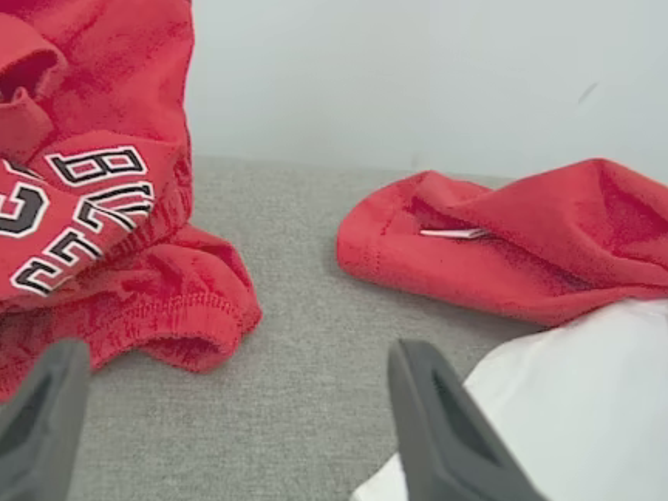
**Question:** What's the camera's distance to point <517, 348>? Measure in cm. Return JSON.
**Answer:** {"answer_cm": 25.2}

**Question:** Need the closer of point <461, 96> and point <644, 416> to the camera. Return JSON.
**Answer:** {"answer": "point <644, 416>"}

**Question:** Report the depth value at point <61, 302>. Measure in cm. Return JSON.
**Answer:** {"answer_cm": 20.8}

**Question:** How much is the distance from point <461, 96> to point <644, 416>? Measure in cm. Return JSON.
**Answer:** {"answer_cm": 39.2}

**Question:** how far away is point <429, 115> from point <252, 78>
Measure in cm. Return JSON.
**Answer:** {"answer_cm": 13.6}

